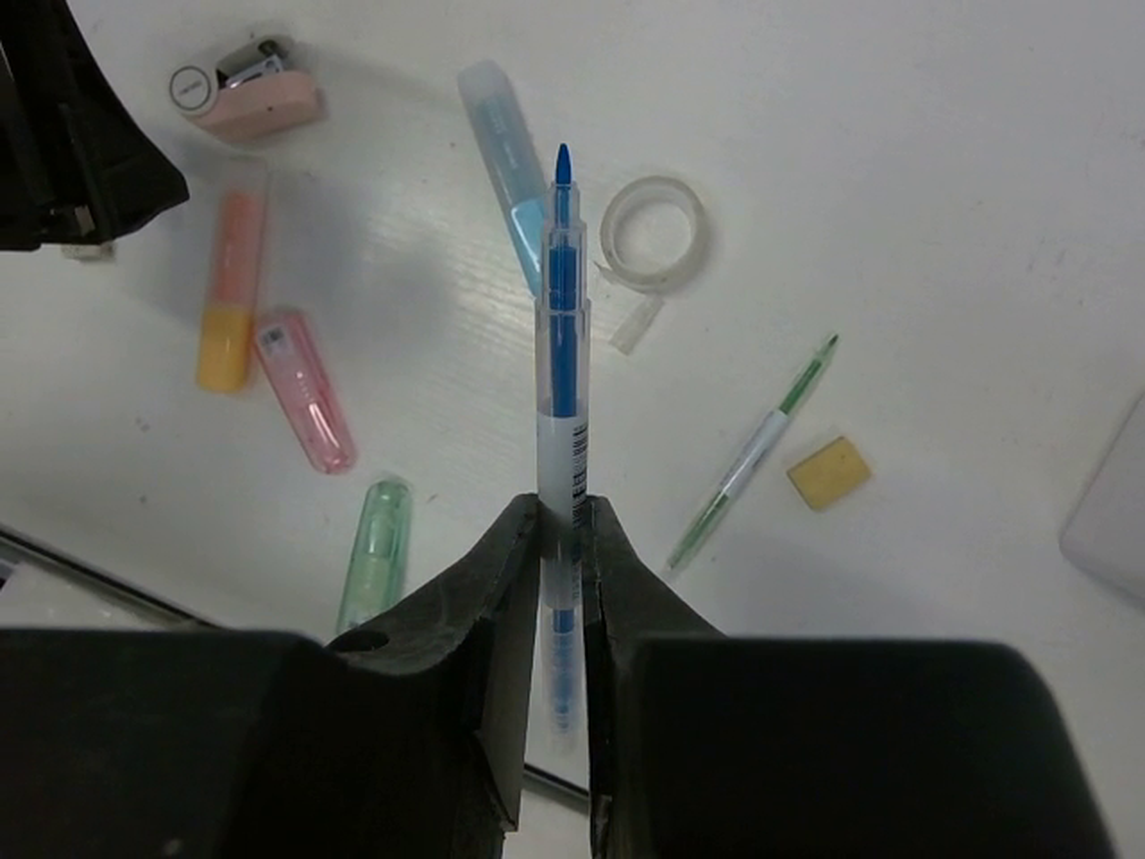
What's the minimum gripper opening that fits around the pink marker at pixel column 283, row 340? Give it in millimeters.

26 millimeters

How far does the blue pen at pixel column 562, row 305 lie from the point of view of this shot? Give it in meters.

0.121 meters

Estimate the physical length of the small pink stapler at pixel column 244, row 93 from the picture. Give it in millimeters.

63 millimeters

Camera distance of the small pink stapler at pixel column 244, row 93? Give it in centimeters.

33.8 centimeters

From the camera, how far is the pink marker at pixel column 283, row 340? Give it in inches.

13.8 inches

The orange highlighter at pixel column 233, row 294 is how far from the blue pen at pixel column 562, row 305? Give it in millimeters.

293 millimeters

